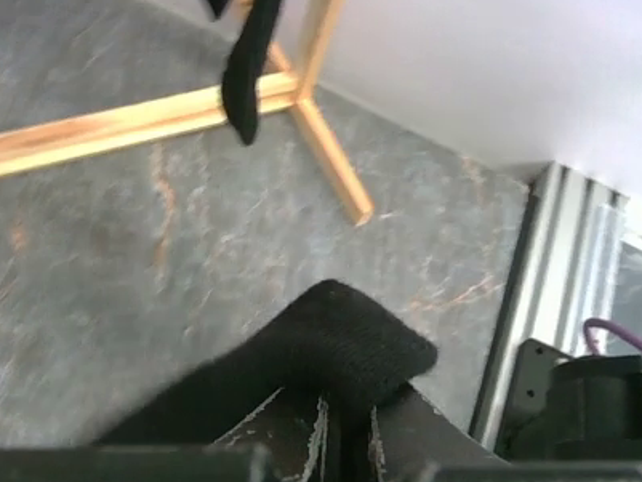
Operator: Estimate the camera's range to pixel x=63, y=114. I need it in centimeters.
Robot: Pixel x=63, y=114 has a depth from the camera of 53.2 centimeters.
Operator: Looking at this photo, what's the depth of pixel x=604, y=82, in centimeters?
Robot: Pixel x=604, y=82 has a depth from the camera of 54.9 centimeters.
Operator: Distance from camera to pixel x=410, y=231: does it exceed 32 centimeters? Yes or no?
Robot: Yes.
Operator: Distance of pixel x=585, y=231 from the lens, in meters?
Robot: Relative to the camera, pixel x=585, y=231 sits at a depth of 0.607 meters.
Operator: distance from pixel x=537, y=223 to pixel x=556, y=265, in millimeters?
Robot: Taking depth into account, pixel x=537, y=223 and pixel x=556, y=265 are 46 millimeters apart.
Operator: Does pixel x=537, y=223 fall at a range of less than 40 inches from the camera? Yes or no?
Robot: Yes.
